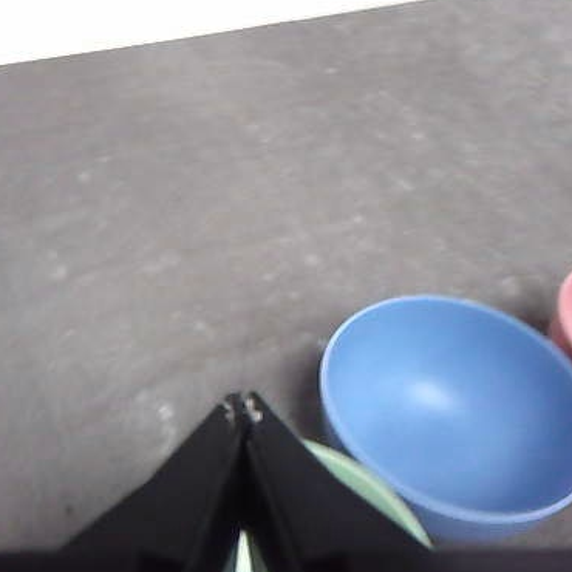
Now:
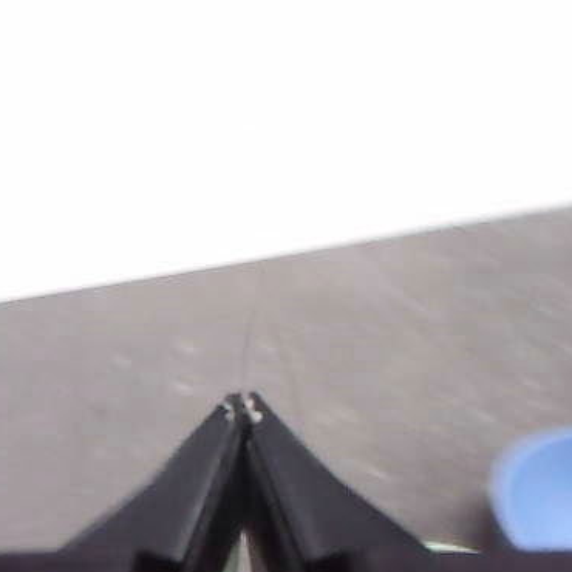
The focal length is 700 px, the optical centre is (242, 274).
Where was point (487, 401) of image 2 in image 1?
[316, 241]
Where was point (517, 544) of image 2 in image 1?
[337, 432]
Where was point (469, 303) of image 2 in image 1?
[304, 123]
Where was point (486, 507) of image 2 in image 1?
[307, 362]
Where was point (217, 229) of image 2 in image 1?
[18, 17]
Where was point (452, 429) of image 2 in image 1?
[279, 274]
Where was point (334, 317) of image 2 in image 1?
[160, 138]
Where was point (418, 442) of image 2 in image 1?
[245, 292]
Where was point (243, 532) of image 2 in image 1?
on the gripper
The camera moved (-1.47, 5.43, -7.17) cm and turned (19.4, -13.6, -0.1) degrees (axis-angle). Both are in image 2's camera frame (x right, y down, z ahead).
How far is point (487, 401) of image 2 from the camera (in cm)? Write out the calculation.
In image 1: (316, 241)
Lens distortion: small
With the camera's turn undone = (316, 241) rotated by (-19.4, 13.6, 0.1) degrees = (501, 491)
Disparity in y = 491 - 401 = 90 px
Pixels from centre = 491 - 274 = 217 px
Depth = (focal length * move down - pixels from centre * move ahead) / disparity = (700 * 5.43 - 217 * (-7.17)) / 90 = (3801 - (-1555.89)) / 90 = 5356.89 / 90 = 59.5 cm
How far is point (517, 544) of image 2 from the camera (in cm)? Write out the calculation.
In image 1: (337, 432)
Lens distortion: small
With the camera's turn undone = (337, 432) rotated by (-19.4, 13.6, 0.1) degrees = (547, 738)
Disparity in y = 738 - 544 = 194 px
Pixels from centre = 738 - 274 = 464 px
Depth = (focal length * move down - pixels from centre * move ahead) / disparity = (700 * 5.43 - 464 * (-7.17)) / 194 = (3801 - (-3326.88)) / 194 = 7127.88 / 194 = 36.7 cm
